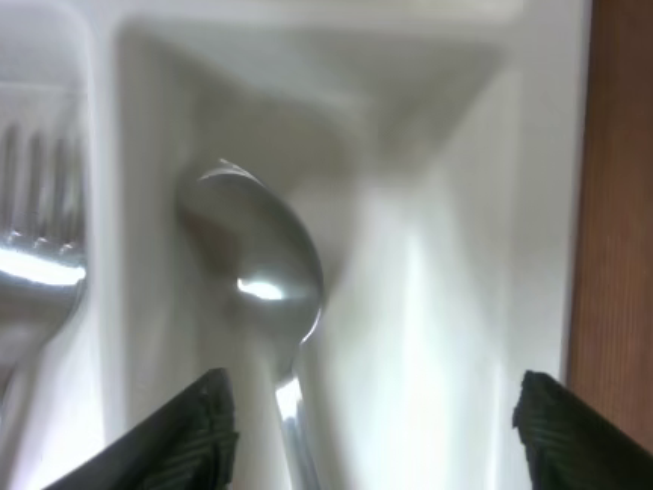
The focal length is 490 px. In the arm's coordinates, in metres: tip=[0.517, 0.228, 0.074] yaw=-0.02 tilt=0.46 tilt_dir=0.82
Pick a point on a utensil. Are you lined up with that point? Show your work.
Utensil: pixel (245, 226)
Where the gripper would land: (302, 296)
Error right in the picture: about -0.018 m
Error up in the picture: about 0.025 m
Picture right, in the arm's axes = (cos(yaw), sin(yaw)) = (cos(-0.02), sin(-0.02)) = (1.000, -0.020)
Picture up, in the arm's axes = (-sin(yaw), cos(yaw)) = (0.020, 1.000)
Move = error right * picture right + error up * picture up = -0.018 * (1.000, -0.020) + 0.025 * (0.020, 1.000) = (-0.017, 0.025) m
New position = tip + move = (0.517, 0.228) + (-0.017, 0.025) = (0.500, 0.253) m
Distance to move = sqrt((-0.017)^2 + 0.025^2) = 0.030 m
Lined up (within 0.02 m)? 0.030 >= 0.02, so no
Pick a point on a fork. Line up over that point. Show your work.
Fork: pixel (34, 256)
Where the gripper would land: (302, 296)
Error right in the picture: about -0.080 m
Error up in the picture: about 0.016 m
Picture right, in the arm's axes = (cos(yaw), sin(yaw)) = (cos(-0.02), sin(-0.02)) = (1.000, -0.020)
Picture up, in the arm's axes = (-sin(yaw), cos(yaw)) = (0.020, 1.000)
Move = error right * picture right + error up * picture up = -0.080 * (1.000, -0.020) + 0.016 * (0.020, 1.000) = (-0.080, 0.018) m
New position = tip + move = (0.517, 0.228) + (-0.080, 0.018) = (0.437, 0.246) m
Distance to move = sqrt((-0.080)^2 + 0.018^2) = 0.082 m
Lined up before the move (within 0.02 m)? 0.082 >= 0.02, so no
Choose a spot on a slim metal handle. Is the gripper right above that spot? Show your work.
Slim metal handle: pixel (303, 449)
Where the gripper would land: (302, 296)
Error right in the picture: about 0.000 m
Error up in the picture: about -0.057 m
Picture right, in the arm's axes = (cos(yaw), sin(yaw)) = (cos(-0.02), sin(-0.02)) = (1.000, -0.020)
Picture up, in the arm's axes = (-sin(yaw), cos(yaw)) = (0.020, 1.000)
Move = error right * picture right + error up * picture up = 0.000 * (1.000, -0.020) + (-0.057) * (0.020, 1.000) = (-0.001, -0.057) m
New position = tip + move = (0.517, 0.228) + (-0.001, -0.057) = (0.516, 0.171) m
Distance to move = sqrt((-0.001)^2 + (-0.057)^2) = 0.057 m
Lined up (within 0.02 m)? 0.057 >= 0.02, so no
